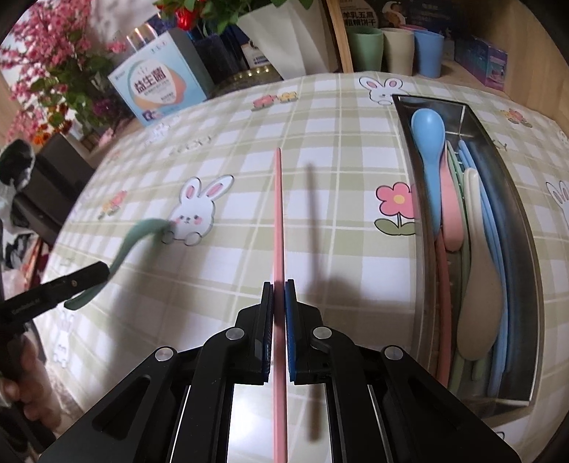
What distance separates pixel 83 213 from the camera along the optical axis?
0.358 m

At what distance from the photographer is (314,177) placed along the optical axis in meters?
0.209

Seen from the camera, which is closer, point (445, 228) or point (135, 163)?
point (445, 228)

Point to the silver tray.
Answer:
[525, 227]

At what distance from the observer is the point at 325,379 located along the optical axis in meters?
0.064

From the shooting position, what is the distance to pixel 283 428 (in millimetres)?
67

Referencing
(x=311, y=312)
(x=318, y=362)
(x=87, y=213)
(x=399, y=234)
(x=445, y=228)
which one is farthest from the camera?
(x=87, y=213)

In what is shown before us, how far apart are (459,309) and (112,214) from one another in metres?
0.451

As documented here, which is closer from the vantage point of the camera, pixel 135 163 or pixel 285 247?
pixel 285 247

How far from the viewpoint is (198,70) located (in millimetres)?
448

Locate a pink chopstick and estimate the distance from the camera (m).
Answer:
[279,227], 0.146 m

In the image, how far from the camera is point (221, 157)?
271 millimetres

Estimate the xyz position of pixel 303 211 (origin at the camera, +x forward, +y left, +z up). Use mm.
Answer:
(191, -16, 17)

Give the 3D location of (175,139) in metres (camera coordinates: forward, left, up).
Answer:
(0.359, 0.201, 0.172)

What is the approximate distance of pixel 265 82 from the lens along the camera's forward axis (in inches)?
18.02

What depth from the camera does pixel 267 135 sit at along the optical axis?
0.884 ft

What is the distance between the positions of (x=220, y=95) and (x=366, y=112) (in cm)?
41.6

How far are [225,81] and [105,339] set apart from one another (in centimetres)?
67.3

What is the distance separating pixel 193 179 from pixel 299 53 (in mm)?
296
